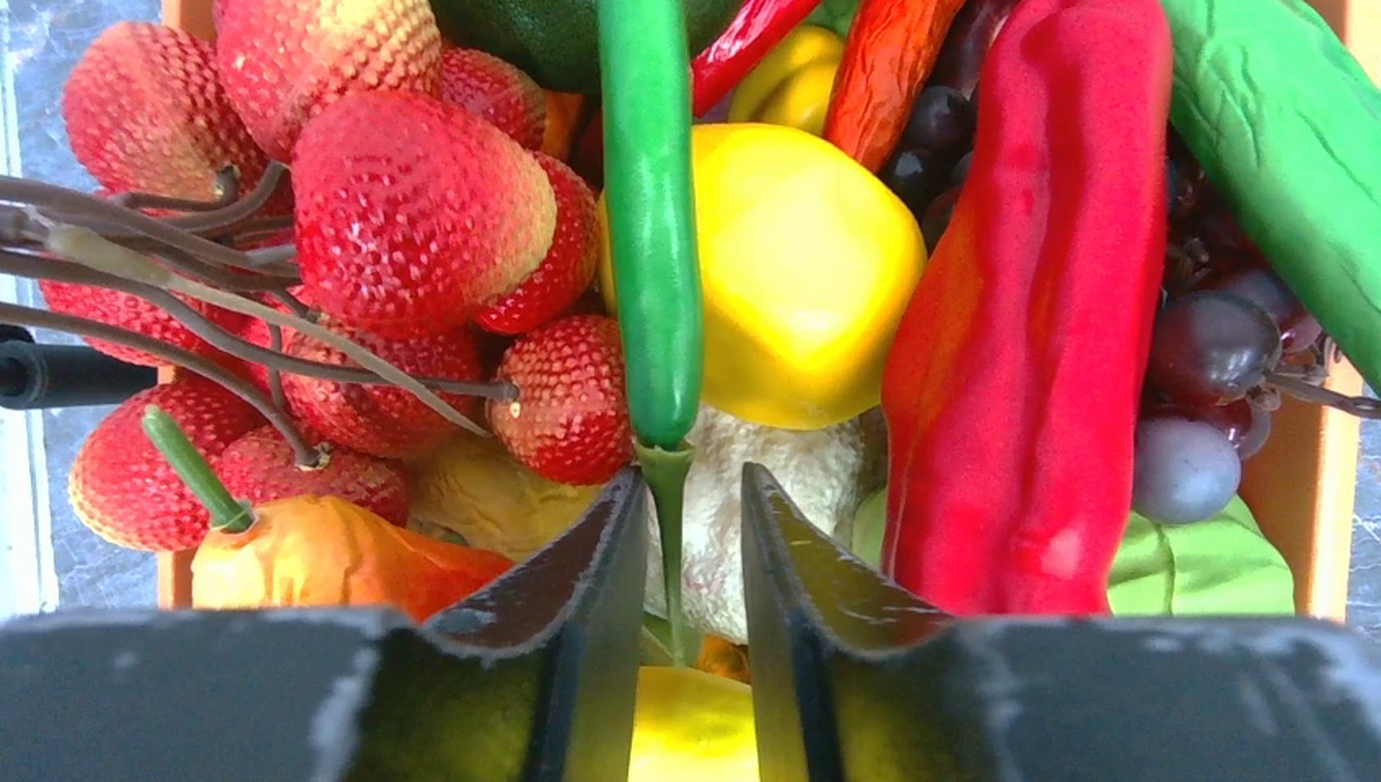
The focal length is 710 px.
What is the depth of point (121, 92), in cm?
12.4
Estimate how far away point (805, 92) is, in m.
0.207
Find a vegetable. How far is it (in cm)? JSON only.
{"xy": [880, 64], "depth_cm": 18.6}
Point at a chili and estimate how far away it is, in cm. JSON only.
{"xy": [645, 61], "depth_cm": 12.1}
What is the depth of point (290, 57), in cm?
11.2
